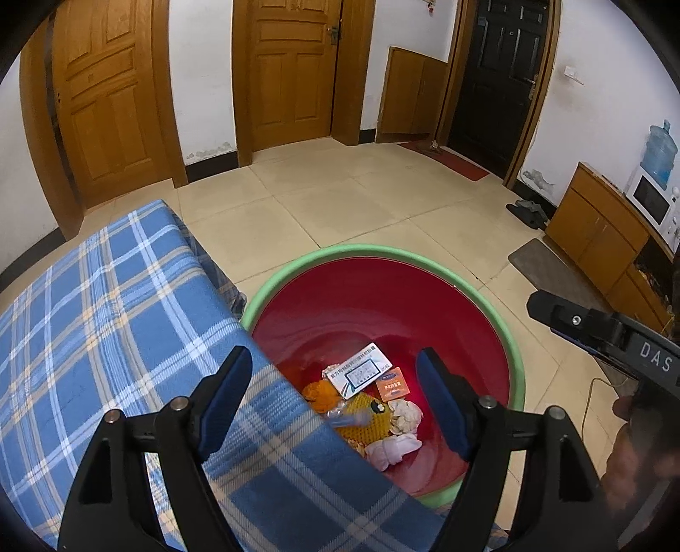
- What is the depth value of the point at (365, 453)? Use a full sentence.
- The distance between the lens and the point at (365, 453) is 32 centimeters.
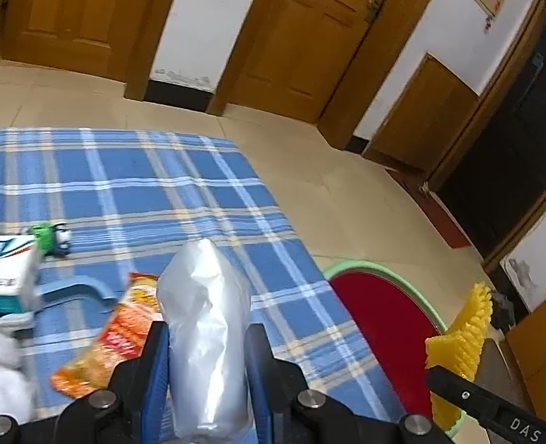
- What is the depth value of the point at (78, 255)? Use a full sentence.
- The distance between the lens and the point at (78, 255) is 23 centimeters.
